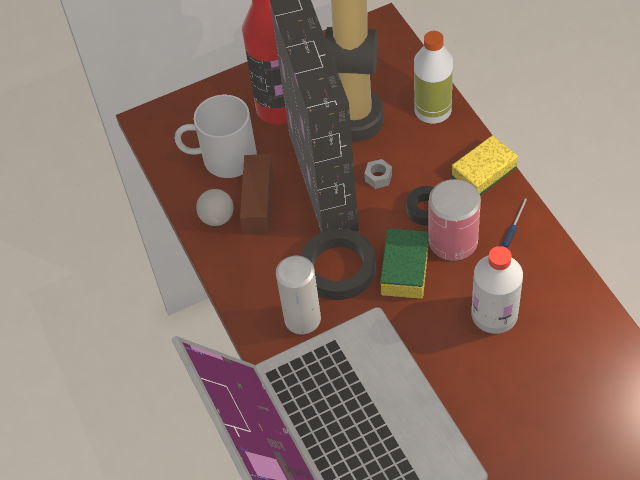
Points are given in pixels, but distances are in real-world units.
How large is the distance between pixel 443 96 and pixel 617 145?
45.95 inches

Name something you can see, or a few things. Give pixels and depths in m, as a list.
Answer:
- ball (214, 207): 1.817 m
- mug (221, 122): 1.926 m

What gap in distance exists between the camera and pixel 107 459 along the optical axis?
8.401 ft

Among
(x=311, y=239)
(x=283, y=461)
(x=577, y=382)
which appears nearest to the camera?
(x=283, y=461)

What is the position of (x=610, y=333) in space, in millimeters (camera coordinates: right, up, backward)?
(411, -132, -1706)

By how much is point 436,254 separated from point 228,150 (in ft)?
1.17

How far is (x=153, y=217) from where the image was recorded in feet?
8.07

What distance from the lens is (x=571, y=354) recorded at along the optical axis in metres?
1.69

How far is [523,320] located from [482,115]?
4.480ft

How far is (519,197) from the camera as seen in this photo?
185.0 cm

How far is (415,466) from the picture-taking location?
1.60 meters

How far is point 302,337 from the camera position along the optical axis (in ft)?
5.70

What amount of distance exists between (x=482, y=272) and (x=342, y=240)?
0.26 m

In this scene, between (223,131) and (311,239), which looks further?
(223,131)

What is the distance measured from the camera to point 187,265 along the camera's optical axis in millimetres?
2639

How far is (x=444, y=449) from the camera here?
63.44 inches

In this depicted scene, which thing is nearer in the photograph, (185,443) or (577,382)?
(577,382)

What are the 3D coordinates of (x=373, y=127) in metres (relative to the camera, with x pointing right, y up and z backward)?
(0.085, 0.179, -1.917)
